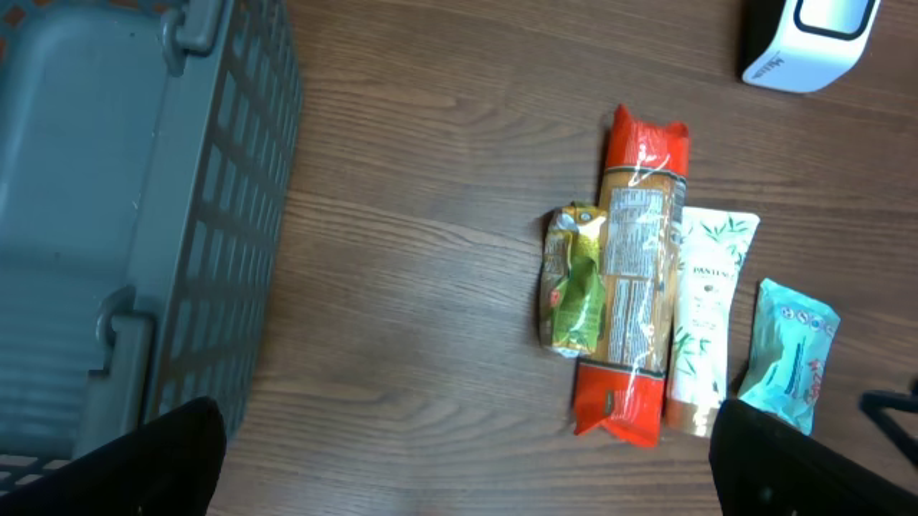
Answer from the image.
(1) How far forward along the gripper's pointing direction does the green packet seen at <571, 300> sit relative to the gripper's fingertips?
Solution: Looking down the gripper's axis, the fingertips are behind the green packet seen at <571, 300> by 26 centimetres.
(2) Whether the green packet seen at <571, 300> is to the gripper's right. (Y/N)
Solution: Y
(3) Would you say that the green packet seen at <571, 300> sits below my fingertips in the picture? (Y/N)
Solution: N.
